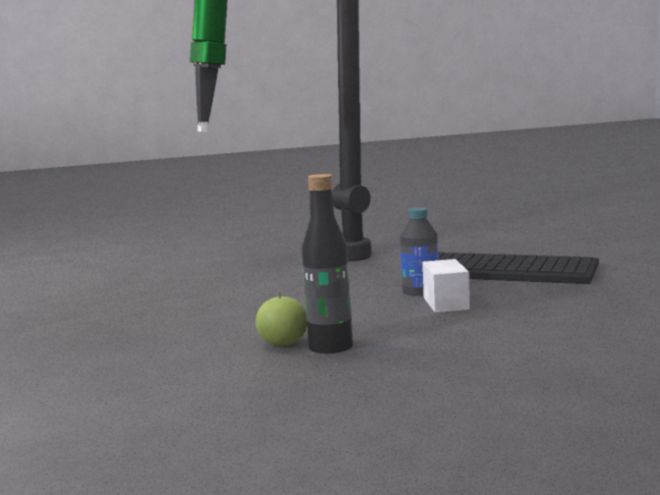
Which is the far one, the keyboard at [526, 267] or the bottle at [326, 273]?
Answer: the keyboard
nearer the camera? the spot at pixel [345, 183] or the block at [446, 286]
Answer: the block at [446, 286]
Farther one, the spot at pixel [452, 284] or the spot at pixel [519, 243]?
Answer: the spot at pixel [519, 243]
More than 0.8 meters between the camera and the spot at pixel [272, 314]?
Answer: yep
Depth estimate for the spot at pixel [306, 285], please. (in meters)
Answer: about 1.10 meters
Is the spot at pixel [367, 220] more than 0.81 meters from where the picture was taken?
Answer: yep
Estimate how far from the lens the spot at pixel [374, 209] is. (in meters)
Answer: about 2.15 meters
